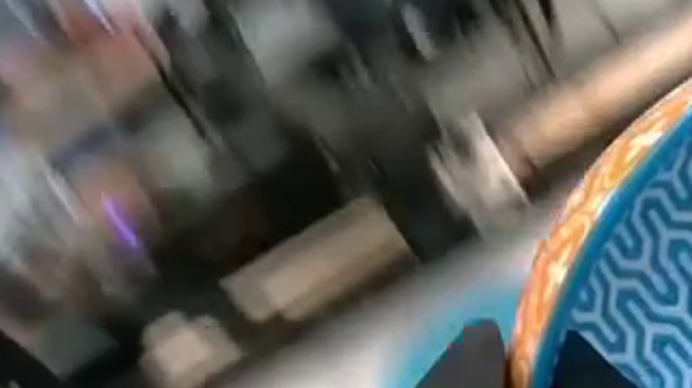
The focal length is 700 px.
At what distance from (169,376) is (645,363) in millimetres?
652

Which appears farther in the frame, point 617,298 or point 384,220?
point 384,220

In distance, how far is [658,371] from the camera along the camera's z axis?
0.11 metres

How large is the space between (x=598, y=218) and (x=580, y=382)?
0.071ft

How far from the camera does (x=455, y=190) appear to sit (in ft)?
1.99

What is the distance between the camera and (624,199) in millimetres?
86

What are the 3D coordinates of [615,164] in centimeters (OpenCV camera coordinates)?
(3.9, -0.4, 9.6)

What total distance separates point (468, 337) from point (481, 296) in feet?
1.56

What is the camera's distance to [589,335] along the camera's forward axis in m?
0.11

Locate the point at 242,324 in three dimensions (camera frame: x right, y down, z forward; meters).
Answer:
(-0.094, 0.124, 0.671)

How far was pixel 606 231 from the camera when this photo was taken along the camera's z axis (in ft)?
0.28

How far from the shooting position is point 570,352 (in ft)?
0.28

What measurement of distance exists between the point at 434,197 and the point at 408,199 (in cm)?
2.3

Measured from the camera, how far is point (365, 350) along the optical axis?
60.2 cm

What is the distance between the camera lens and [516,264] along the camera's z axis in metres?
0.57

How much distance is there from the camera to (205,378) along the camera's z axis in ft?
2.29

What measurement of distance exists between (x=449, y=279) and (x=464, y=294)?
3.7 centimetres

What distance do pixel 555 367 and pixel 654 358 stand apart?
4.0 cm

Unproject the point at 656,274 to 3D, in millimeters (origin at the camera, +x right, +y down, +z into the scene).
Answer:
(53, 14, 113)
